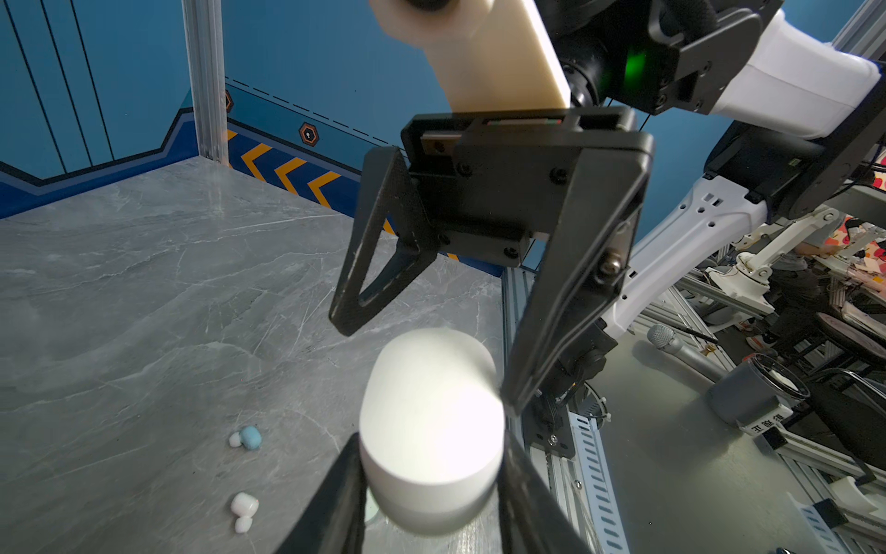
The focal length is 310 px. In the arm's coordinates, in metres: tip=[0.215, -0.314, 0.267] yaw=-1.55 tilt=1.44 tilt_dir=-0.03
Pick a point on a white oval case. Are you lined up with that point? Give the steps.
White oval case: pixel (432, 421)
Going straight down, the gripper lands at: (429, 450)
Error right in the image ~ -0.005 m
Error up in the image ~ -0.003 m
Image right, in the arm's axes = (cos(yaw), sin(yaw)) = (cos(-1.55), sin(-1.55)) = (0.021, -1.000)
Image up, in the arm's axes = (-sin(yaw), cos(yaw)) = (1.000, 0.021)
Move = error right * image right + error up * image up = -0.005 * (0.021, -1.000) + (-0.003) * (1.000, 0.021) = (-0.003, 0.005) m
New position = tip + move = (0.215, -0.314) + (-0.003, 0.005) = (0.212, -0.309) m
Length of the move = sqrt((-0.003)**2 + 0.005**2) = 0.006 m
Lined up (within 0.02 m)? 0.006 < 0.02, so yes
